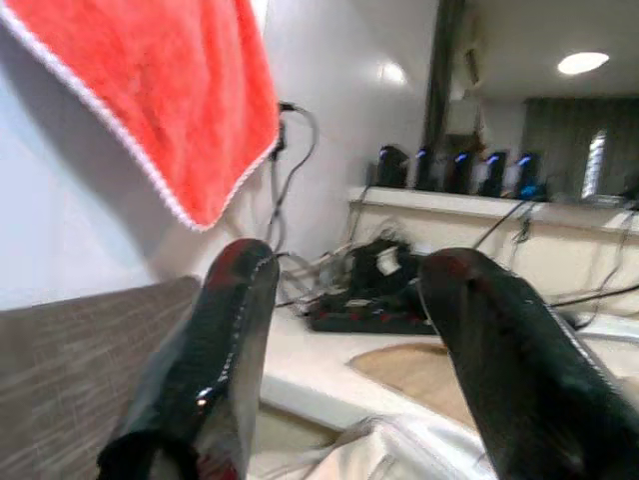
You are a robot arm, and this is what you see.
Query: Say whether the point at column 210, row 83 is located less than 66 centimetres from the camera that shot this. True or false?
Result: True
Query: Not the pixel distance, the real one: how far is the point at column 24, row 329 from the point at column 99, row 401?
Result: 8.3 centimetres
Query: Please tell me the depth of the point at column 373, row 423 as seen from the camera.
Result: 45.5 centimetres
